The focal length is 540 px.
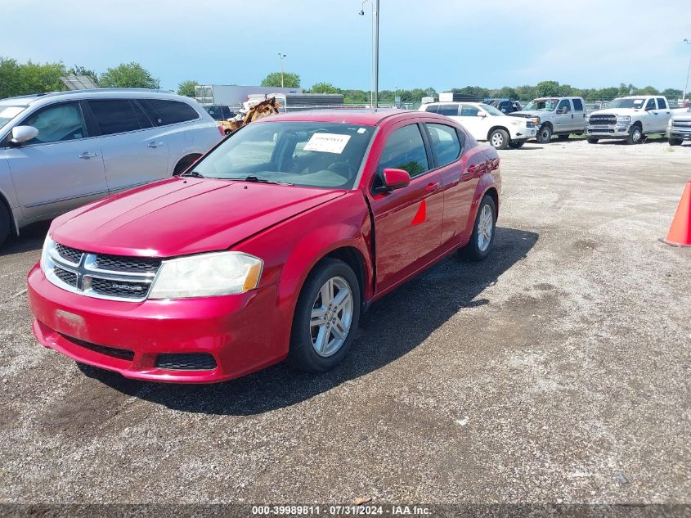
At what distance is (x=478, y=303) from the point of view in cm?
465

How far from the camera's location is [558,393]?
330cm

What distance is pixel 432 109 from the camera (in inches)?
830

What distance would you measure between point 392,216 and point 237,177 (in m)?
1.21

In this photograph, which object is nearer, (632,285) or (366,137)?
(366,137)

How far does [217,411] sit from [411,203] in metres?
2.15

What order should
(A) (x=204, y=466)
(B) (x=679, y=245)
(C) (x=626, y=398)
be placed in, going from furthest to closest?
(B) (x=679, y=245)
(C) (x=626, y=398)
(A) (x=204, y=466)

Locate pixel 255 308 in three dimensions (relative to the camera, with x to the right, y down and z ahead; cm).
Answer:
(-48, 26, 291)

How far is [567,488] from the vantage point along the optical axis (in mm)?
2480

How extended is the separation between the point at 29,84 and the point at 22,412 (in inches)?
3415

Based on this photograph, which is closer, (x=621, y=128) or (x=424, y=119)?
(x=424, y=119)

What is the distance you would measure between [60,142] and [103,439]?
5175 mm

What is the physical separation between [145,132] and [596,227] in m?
6.50

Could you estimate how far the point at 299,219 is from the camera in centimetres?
325

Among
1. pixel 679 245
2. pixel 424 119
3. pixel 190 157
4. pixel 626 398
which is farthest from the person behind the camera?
pixel 190 157

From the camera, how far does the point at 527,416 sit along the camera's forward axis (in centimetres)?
305

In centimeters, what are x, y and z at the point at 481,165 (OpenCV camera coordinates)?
(142, -98, 566)

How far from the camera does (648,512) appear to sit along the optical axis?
2.33 metres

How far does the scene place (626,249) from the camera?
21.2ft

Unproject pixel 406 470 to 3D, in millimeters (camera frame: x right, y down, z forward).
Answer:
(295, 1018, 2600)

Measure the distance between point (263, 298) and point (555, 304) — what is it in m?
2.92

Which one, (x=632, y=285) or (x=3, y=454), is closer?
(x=3, y=454)

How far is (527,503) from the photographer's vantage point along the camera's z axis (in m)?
2.39
